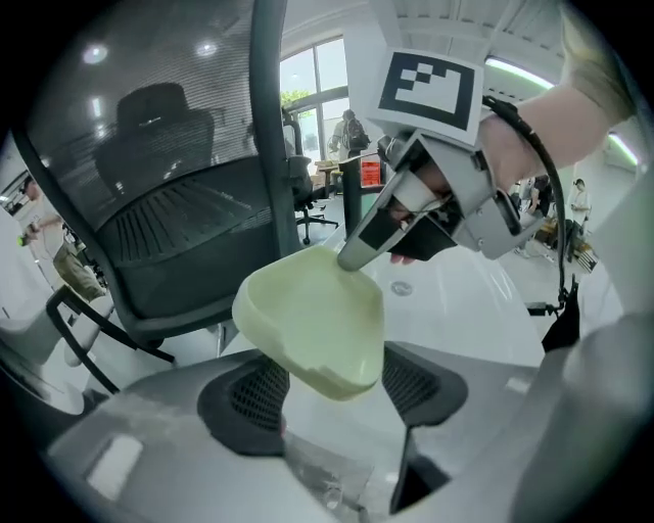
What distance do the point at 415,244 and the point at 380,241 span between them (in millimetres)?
44

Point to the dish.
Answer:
[312, 323]

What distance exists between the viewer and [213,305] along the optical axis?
21.1cm

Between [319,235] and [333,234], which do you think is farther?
[319,235]

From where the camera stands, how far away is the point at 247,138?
0.549ft

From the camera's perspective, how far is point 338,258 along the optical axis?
0.145m

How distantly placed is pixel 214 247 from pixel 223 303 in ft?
0.314

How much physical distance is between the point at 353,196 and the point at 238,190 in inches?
7.98

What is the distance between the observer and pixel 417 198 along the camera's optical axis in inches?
3.91

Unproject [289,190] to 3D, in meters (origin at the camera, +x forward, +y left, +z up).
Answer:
(0.248, 0.073, 0.132)

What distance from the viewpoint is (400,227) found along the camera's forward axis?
11.3 centimetres

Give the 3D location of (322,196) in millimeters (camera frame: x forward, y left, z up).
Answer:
(1278, 79, 607)

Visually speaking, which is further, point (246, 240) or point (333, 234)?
point (333, 234)

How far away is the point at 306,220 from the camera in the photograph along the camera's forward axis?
1456 mm

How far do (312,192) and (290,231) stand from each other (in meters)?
1.072

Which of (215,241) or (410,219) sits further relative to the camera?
(215,241)

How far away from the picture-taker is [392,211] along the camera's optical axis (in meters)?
0.111

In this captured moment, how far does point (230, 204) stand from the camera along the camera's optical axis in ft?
0.705
